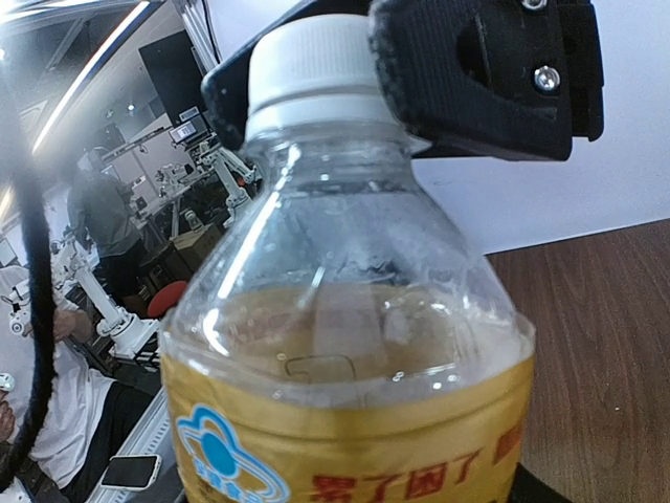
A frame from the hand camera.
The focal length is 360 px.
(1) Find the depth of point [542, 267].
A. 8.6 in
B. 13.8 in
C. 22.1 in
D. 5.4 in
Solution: C
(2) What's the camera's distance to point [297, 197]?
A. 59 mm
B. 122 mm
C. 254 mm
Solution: A
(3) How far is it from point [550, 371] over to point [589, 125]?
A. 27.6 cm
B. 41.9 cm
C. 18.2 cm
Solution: B
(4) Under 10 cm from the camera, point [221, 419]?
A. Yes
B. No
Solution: A
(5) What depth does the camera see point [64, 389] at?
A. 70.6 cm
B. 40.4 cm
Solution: A
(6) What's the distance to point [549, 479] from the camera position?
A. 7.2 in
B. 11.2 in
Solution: B
